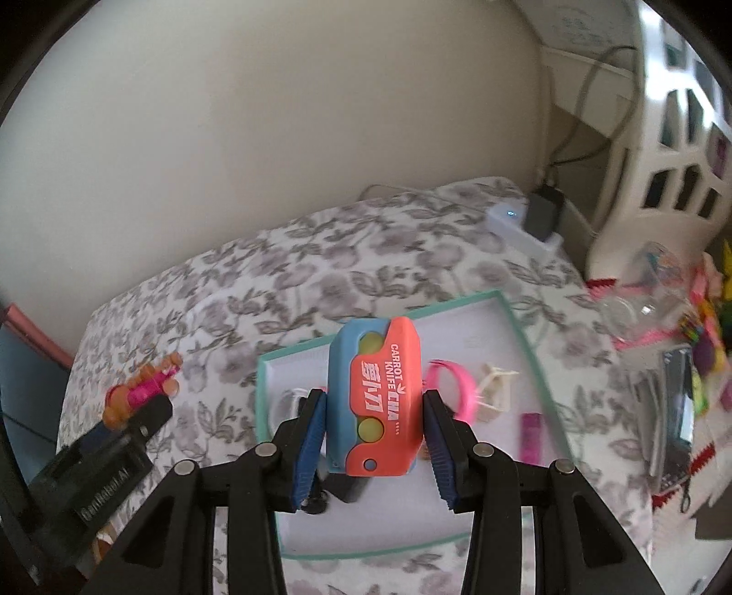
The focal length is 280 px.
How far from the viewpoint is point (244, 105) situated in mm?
338

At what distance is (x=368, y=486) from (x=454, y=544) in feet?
0.351

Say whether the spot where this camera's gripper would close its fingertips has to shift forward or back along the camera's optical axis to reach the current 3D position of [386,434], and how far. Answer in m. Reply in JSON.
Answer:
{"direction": "back", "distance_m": 0.023}

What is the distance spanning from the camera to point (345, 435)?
107 millimetres

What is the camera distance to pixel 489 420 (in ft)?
0.817

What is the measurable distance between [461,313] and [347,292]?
0.155 m

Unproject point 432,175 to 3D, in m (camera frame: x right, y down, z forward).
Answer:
(0.119, -0.286, 0.489)

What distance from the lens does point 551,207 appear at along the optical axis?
27.2 centimetres

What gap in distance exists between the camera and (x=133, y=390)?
13.1 cm

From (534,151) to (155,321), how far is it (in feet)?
2.851

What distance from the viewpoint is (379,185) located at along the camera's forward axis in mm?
492

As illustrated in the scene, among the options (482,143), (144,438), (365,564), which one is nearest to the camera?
(144,438)

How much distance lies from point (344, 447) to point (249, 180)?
1.746 ft

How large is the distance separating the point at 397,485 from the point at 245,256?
0.461 meters

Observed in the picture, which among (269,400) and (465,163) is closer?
(269,400)

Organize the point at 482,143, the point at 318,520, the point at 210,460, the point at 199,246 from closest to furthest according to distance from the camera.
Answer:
the point at 318,520 → the point at 210,460 → the point at 482,143 → the point at 199,246

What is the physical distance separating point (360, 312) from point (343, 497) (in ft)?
0.733

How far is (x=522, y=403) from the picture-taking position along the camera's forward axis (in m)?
0.253

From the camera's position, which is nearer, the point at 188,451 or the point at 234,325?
the point at 188,451

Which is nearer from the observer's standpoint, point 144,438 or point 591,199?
point 144,438

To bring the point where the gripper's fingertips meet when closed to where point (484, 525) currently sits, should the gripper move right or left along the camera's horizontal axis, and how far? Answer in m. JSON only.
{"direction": "right", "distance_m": 0.025}

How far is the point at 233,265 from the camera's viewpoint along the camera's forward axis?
1.585 feet

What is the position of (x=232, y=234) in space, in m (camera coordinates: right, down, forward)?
(-0.307, -0.196, 0.550)

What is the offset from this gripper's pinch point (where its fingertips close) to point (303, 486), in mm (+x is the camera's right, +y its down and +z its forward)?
(-22, 13, -55)

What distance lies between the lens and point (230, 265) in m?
0.486

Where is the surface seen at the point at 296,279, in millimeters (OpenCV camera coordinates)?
(-113, -65, 416)

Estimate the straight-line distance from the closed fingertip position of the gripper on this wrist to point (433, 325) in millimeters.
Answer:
210
